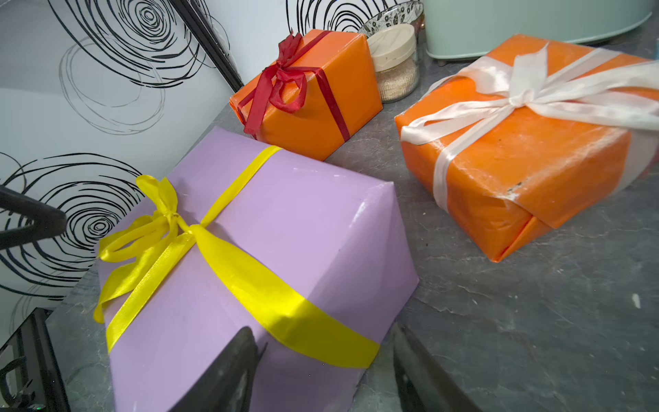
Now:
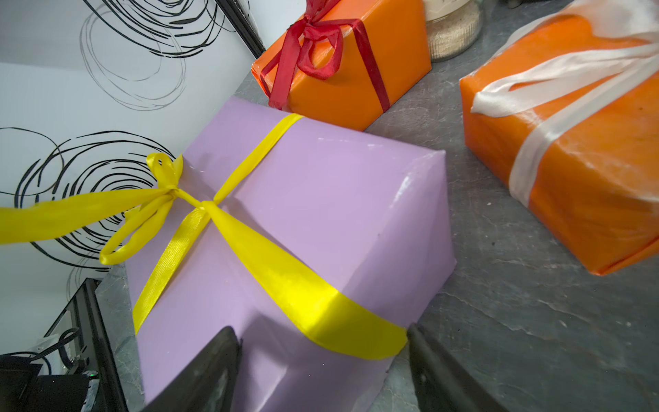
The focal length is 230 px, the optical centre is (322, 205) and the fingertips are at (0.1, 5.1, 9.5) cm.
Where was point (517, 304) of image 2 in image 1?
[444, 290]
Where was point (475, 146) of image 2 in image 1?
[412, 168]
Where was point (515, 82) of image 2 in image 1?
[427, 120]
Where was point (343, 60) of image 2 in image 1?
[307, 98]
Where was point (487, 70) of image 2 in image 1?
[412, 111]
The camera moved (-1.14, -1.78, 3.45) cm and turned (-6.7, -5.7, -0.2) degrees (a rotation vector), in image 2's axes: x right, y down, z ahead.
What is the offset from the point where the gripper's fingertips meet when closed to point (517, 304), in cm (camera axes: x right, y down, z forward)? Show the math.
Same point in image 1: (444, 290)
Lens distortion: small
With the camera's turn undone = (444, 290) rotated by (6.7, 5.7, 0.2) degrees = (470, 265)
Disparity in x = 470 − 517 = -47 px
Pixels from centre = 470 − 322 = 148 px
Depth = (focal length × move right − pixels from centre × move ahead) / disparity = (230 × (-1.14) − 148 × 3.45) / (-47) = (-262.2 − 510.6) / (-47) = -772.8 / (-47) = 16.4 cm
Right of the camera ≈ 14.0 cm
Down from the camera ≈ 6.6 cm
From the fingertips = (right, down, depth) − fingertips = (14.0, 6.6, 16.4) − (0.1, 5.1, 9.5) = (13.9, 1.5, 6.9) cm
If I closed now, would that point be between the fingertips? no
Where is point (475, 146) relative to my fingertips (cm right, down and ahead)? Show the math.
Same point in image 1: (412, 168)
Lens distortion: small
With the camera's turn undone = (412, 168) rotated by (6.7, 5.7, 0.2) degrees = (443, 138)
Disparity in x = 443 − 475 = -32 px
Pixels from centre = 443 − 322 = 121 px
Depth = (focal length × move right − pixels from centre × move ahead) / disparity = (230 × (-1.14) − 121 × 3.45) / (-32) = (-262.2 − 417.45) / (-32) = -679.65 / (-32) = 21.2 cm
Right of the camera ≈ 14.2 cm
Down from the camera ≈ -5.0 cm
From the fingertips = (right, down, depth) − fingertips = (14.2, -5.0, 21.2) − (0.1, 5.1, 9.5) = (14.1, -10.1, 11.7) cm
If I closed now, would that point be between the fingertips? no
